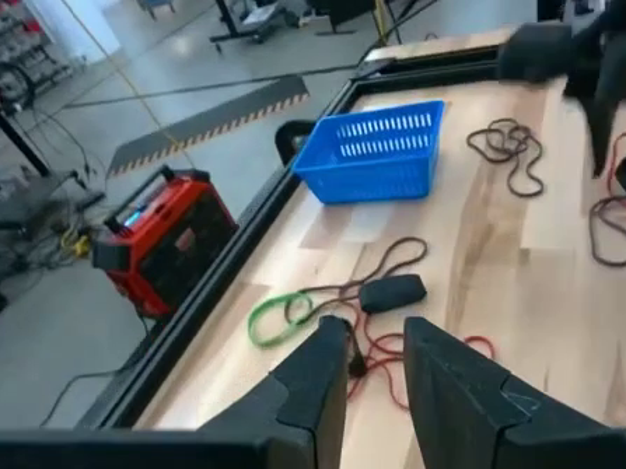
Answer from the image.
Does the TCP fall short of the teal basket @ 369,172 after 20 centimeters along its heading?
Yes.
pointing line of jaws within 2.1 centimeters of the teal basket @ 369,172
No.
